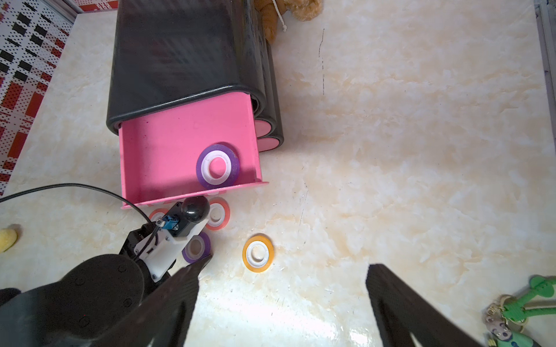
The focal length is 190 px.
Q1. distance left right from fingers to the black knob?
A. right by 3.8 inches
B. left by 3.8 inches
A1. B

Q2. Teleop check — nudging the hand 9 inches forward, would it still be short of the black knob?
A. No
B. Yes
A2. A

